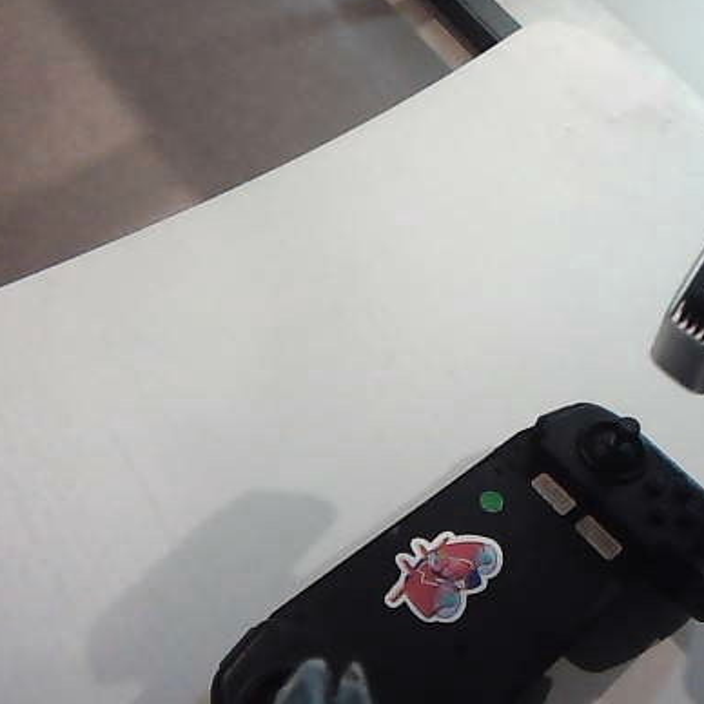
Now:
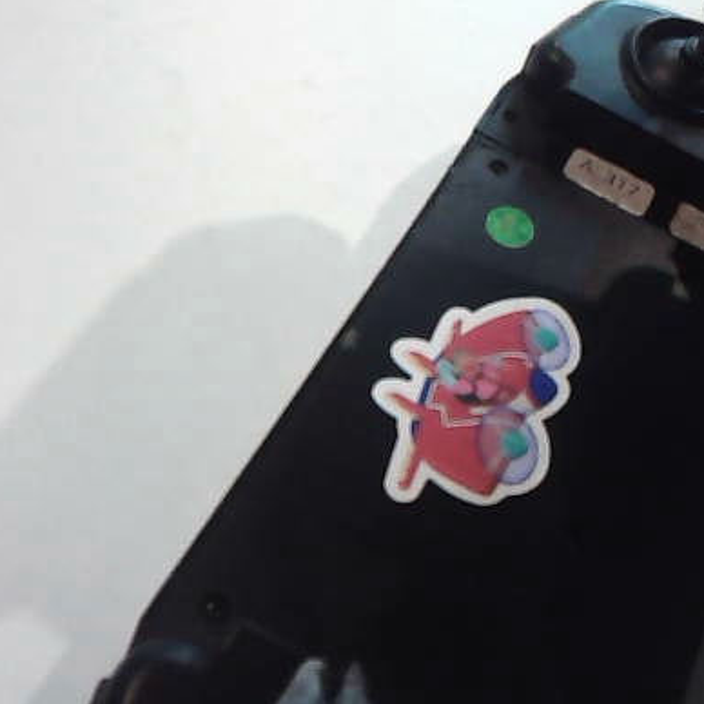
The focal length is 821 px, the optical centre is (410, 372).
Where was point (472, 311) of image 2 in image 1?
[456, 535]
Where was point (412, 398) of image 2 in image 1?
[412, 565]
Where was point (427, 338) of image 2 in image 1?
[429, 541]
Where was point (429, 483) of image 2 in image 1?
[403, 603]
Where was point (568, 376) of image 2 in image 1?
[489, 579]
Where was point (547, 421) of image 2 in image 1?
[469, 595]
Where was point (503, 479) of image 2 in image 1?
[437, 614]
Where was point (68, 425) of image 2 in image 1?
[269, 529]
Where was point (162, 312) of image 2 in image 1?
[324, 491]
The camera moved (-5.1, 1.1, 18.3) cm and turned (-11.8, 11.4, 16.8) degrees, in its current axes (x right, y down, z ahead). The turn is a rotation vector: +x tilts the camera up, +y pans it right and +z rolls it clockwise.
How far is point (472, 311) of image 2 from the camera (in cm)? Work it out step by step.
In image 1: (456, 535)
Lens distortion: small
Corrected for the turn = (456, 535) rotated by (11.8, -11.4, -16.8) degrees = (314, 370)
Shift in x = 314 − 472 = -158 px
Pixels from centre = 314 − 410 = -96 px
Depth = (focal length × move right − pixels from centre × move ahead) ÷ shift = (821 × (-5.1) − (-96) × 18.3) ÷ (-158) = (-4187.1 − (-1756.8)) ÷ (-158) = -2430.3 ÷ (-158) = 15.4 cm
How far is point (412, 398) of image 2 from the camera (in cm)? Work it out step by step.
In image 1: (412, 565)
Lens distortion: small
Corrected for the turn = (412, 565) rotated by (11.8, -11.4, -16.8) degrees = (282, 411)
Shift in x = 282 − 412 = -130 px
Pixels from centre = 282 − 410 = -128 px
Depth = (focal length × move right − pixels from centre × move ahead) ÷ shift = (821 × (-5.1) − (-128) × 18.3) ÷ (-130) = (-4187.1 − (-2342.4)) ÷ (-130) = -1844.7 ÷ (-130) = 14.2 cm
